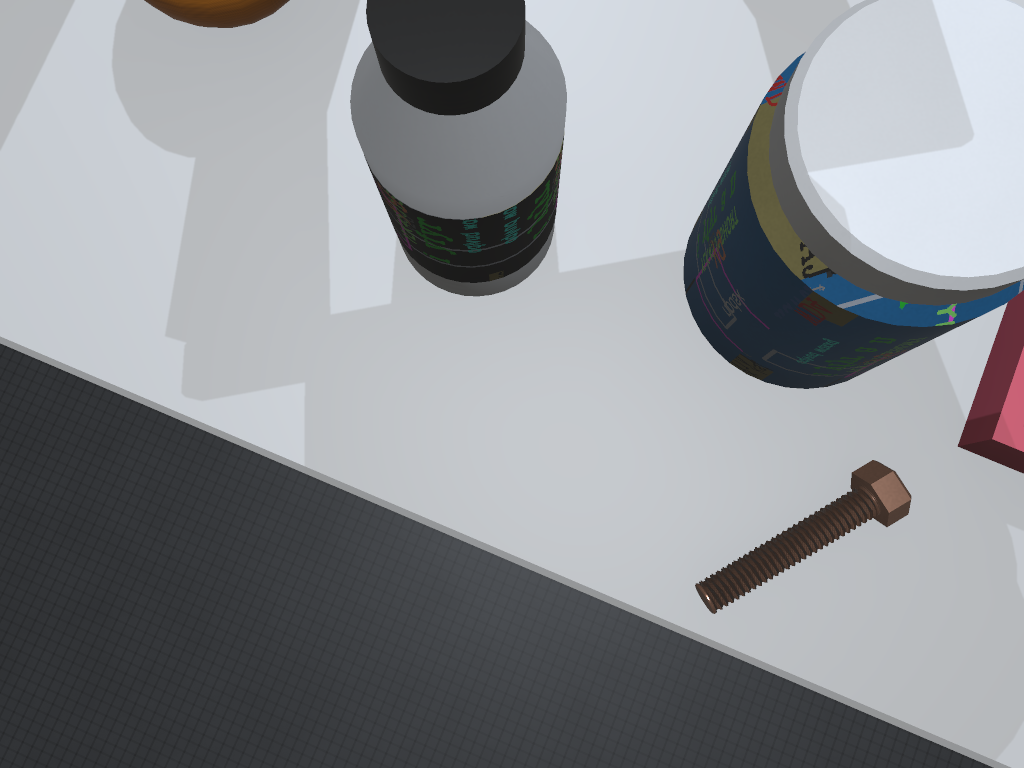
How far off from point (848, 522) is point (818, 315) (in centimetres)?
8.1

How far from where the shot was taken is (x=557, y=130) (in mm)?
199

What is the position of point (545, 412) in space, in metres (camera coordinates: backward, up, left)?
(-0.269, -0.009, -0.010)

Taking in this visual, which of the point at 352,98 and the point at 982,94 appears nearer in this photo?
the point at 982,94

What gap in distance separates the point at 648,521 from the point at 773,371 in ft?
0.185

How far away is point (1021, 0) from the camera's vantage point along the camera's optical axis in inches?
11.43

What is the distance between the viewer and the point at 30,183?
0.283 metres

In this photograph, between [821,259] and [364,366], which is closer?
[821,259]

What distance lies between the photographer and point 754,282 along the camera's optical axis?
20.9cm

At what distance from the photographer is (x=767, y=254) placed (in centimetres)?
19.4

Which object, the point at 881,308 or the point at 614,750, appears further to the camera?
the point at 614,750

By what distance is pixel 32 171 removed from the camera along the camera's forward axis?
284mm

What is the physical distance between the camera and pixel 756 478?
265 millimetres

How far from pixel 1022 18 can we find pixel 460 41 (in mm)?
111

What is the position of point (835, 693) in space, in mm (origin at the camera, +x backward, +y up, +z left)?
(-254, -88, -92)

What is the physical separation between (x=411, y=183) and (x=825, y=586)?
165mm

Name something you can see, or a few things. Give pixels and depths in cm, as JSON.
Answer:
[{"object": "bolt", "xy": [811, 534], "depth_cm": 25.1}]

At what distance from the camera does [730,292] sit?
22.7 cm
